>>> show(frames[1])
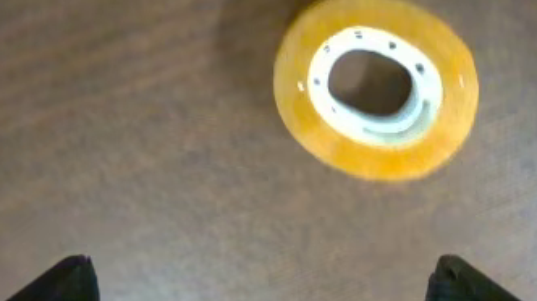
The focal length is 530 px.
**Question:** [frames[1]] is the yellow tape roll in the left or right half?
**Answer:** right

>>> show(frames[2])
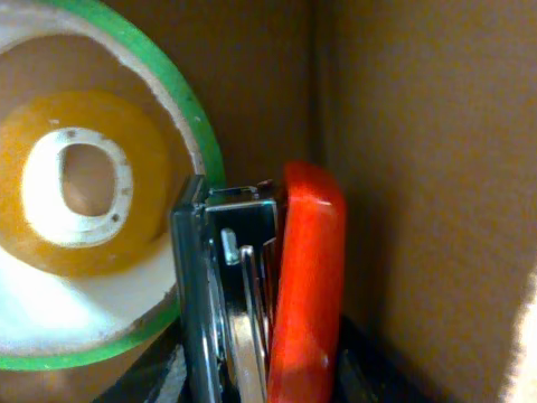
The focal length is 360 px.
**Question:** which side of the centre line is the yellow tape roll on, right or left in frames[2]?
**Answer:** left

